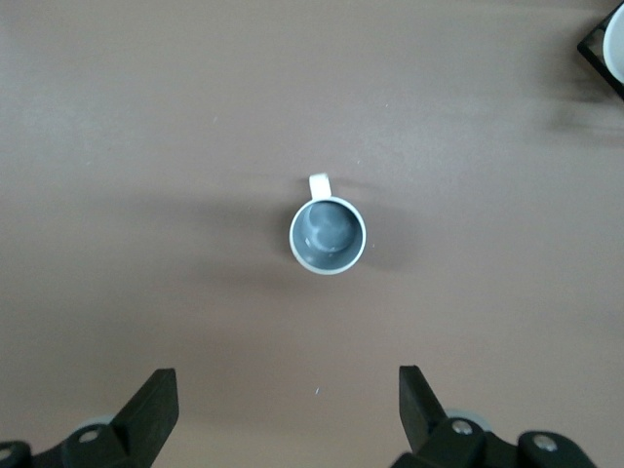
depth from camera for the spot at pixel [427, 174]
Use m. Round it. Answer in a sentence.
Answer: The distance between the lens and the spot at pixel [427, 174] is 0.48m.
Camera distance of the spot at pixel [76, 55]? Use m. Round it. Answer in a sentence.
Answer: Looking through the camera, the spot at pixel [76, 55] is about 0.49m away.
I'd like the distance from the camera to the spot at pixel [328, 422]. Use m. Round it. Answer in a sentence.
Answer: The photo places the spot at pixel [328, 422] at a depth of 0.55m.
